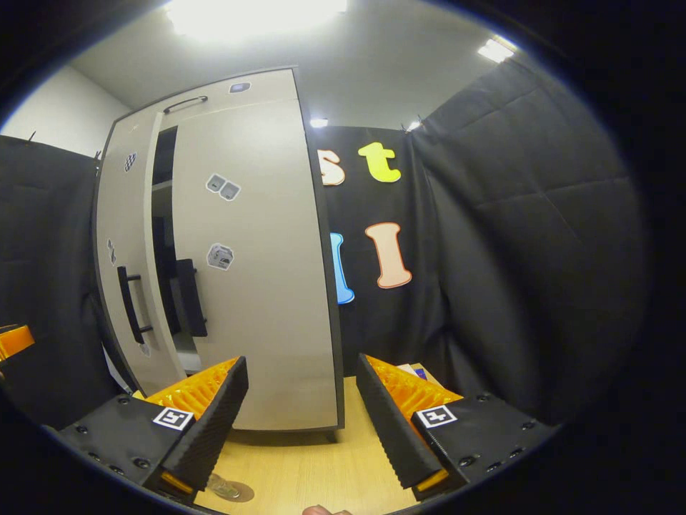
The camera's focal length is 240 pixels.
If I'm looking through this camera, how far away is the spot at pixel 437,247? It's about 40.2 inches away.
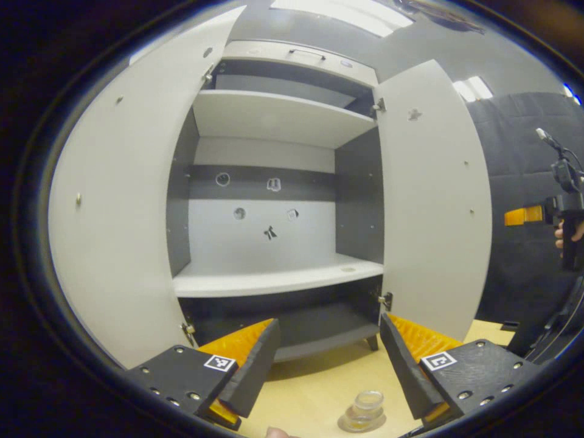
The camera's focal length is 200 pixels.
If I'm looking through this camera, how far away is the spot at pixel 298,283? It's about 14.1 inches away.
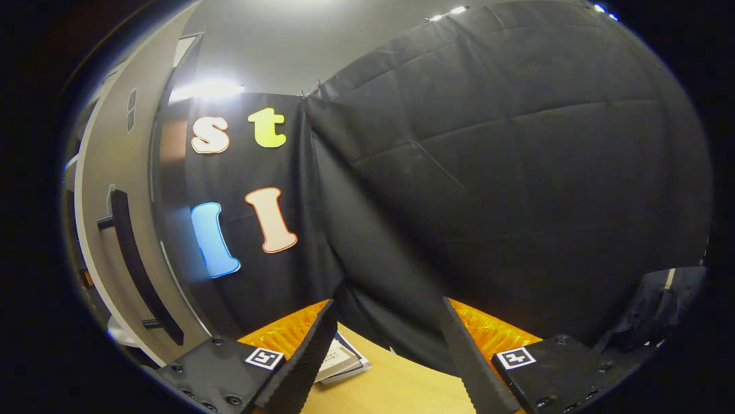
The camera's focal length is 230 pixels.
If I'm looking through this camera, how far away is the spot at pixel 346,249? It's about 35.8 inches away.
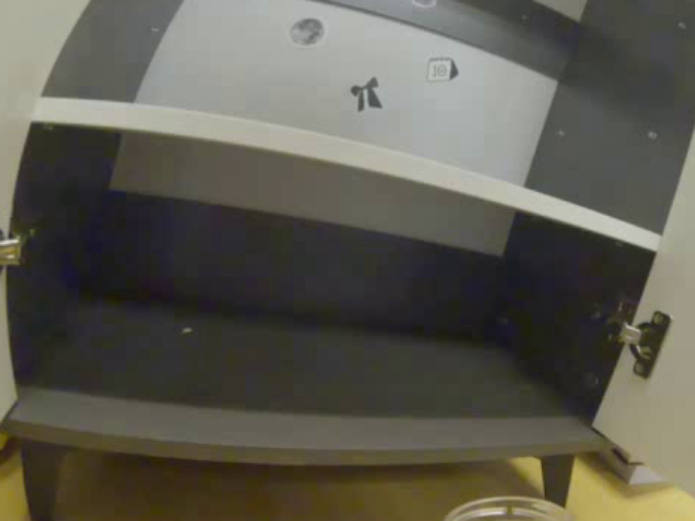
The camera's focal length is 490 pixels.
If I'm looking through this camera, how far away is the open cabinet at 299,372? It's about 15.6 inches away.
